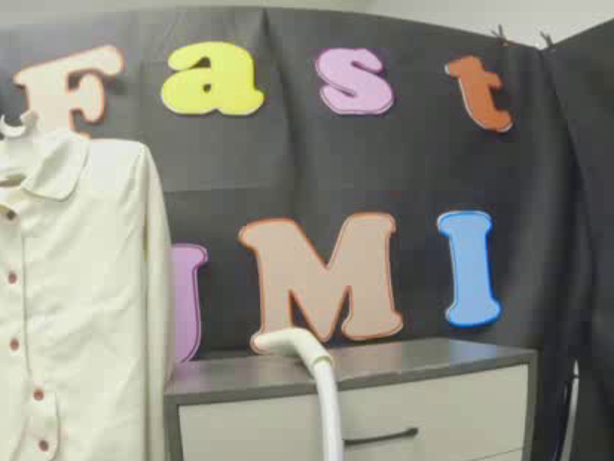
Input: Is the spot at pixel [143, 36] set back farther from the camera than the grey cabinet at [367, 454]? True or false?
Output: true
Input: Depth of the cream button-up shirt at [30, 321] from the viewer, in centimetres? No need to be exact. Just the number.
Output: 54
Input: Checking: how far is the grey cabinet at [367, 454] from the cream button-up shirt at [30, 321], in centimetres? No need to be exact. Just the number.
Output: 48
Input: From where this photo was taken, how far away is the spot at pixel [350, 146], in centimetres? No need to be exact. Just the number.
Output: 110
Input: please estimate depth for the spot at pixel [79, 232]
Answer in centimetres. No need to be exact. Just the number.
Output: 59
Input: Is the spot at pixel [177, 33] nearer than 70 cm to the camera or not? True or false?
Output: false
